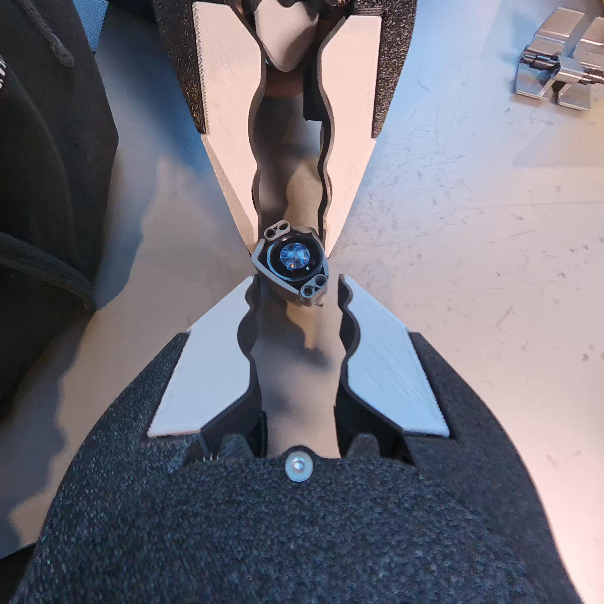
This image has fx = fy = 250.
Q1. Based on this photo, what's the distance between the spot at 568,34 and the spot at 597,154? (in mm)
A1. 90 mm

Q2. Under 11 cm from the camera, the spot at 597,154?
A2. no

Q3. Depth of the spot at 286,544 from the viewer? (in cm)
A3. 4.2 cm

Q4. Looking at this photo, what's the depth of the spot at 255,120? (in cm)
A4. 18.8 cm

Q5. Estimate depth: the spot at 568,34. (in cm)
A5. 18.5 cm

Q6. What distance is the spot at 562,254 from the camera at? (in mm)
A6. 173 mm

